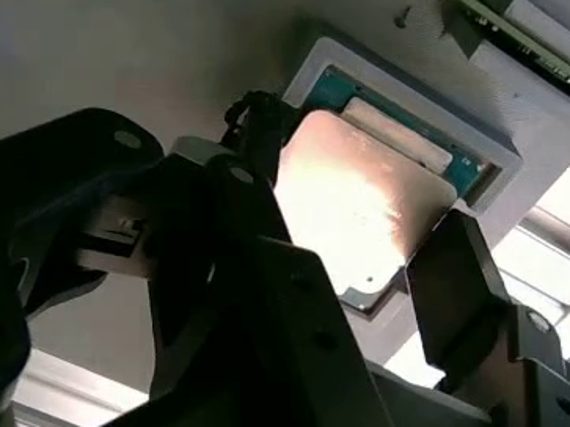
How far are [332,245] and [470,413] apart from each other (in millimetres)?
70

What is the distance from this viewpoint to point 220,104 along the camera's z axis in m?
0.155

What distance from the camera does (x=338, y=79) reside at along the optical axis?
5.45 inches

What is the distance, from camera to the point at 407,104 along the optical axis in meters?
0.140

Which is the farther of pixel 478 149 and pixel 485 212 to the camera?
pixel 485 212

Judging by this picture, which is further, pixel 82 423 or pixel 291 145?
pixel 82 423

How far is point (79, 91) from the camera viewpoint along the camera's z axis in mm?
156

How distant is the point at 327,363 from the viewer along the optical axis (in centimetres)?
7.8

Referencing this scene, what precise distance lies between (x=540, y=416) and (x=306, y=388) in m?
0.038

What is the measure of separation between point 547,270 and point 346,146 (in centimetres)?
8.4

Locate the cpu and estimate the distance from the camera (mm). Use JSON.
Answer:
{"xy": [355, 201], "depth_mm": 151}

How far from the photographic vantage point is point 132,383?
0.688 ft

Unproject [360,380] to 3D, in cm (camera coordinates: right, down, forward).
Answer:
(1.0, 2.1, 7.8)

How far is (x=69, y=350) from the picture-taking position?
20.2 cm

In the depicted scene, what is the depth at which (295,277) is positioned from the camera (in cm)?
9.2

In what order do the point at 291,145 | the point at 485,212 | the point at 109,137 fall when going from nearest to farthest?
the point at 109,137 → the point at 291,145 → the point at 485,212

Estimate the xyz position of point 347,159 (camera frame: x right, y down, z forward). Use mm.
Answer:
(15, -13, 145)

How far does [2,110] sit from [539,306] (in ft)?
0.540
